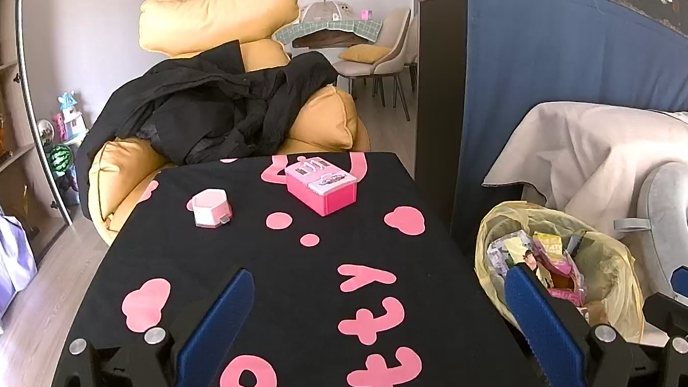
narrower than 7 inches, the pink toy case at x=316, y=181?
yes
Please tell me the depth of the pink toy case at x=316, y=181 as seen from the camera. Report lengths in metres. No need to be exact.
It's 0.49 metres away.
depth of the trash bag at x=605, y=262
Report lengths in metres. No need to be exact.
Close to 0.37 metres.
